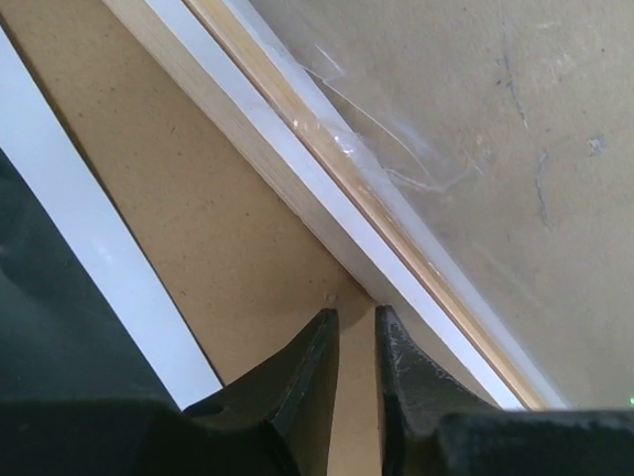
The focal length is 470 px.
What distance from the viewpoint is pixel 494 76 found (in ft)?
0.47

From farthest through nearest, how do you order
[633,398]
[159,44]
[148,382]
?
[633,398] > [148,382] > [159,44]

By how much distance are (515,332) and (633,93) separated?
9.6 centimetres

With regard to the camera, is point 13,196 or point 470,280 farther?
point 470,280

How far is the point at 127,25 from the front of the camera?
0.13 meters

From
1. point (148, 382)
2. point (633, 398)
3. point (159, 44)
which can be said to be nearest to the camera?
point (159, 44)

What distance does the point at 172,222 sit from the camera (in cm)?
14.1

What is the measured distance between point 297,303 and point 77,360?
0.07 m

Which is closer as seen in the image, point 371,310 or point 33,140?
point 33,140

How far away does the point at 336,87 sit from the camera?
0.14m

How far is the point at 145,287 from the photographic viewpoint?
14.6 centimetres

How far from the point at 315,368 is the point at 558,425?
0.07 m

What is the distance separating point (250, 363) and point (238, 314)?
1.8cm

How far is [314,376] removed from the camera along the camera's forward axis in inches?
3.57

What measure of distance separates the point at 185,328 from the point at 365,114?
86 millimetres

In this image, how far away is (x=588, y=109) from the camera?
149 millimetres

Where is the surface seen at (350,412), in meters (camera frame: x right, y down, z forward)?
(0.013, 0.064, 0.172)

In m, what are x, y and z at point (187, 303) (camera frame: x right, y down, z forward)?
(-0.038, 0.020, 0.149)

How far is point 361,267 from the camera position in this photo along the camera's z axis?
0.498 feet

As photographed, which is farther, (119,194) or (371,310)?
(371,310)

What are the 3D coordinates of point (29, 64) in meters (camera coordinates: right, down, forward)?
(-0.071, -0.043, 0.127)

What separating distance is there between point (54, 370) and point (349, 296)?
9.0 cm

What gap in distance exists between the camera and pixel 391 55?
5.43 inches
